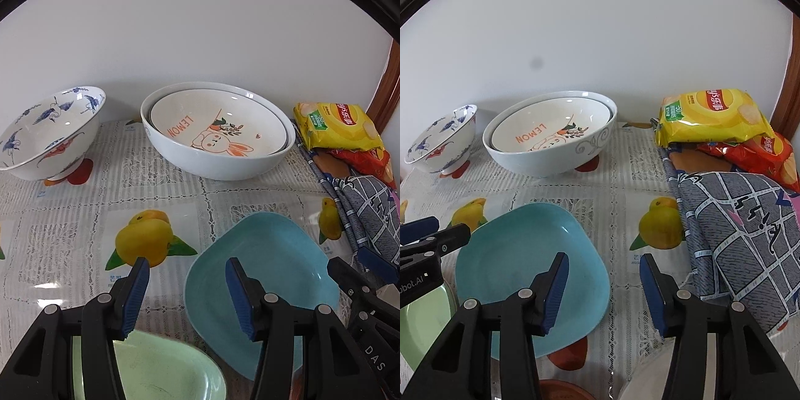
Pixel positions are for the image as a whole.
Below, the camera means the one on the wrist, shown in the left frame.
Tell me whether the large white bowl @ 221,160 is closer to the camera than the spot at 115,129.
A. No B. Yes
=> B
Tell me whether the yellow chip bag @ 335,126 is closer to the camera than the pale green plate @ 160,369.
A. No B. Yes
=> A
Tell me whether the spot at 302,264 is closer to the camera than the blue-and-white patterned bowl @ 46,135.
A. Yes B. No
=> A
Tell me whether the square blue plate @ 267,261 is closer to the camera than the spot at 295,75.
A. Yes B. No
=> A
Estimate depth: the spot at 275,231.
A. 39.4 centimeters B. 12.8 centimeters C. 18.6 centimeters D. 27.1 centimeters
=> C
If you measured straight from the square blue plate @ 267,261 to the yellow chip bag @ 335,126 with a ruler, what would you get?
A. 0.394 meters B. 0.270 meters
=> B
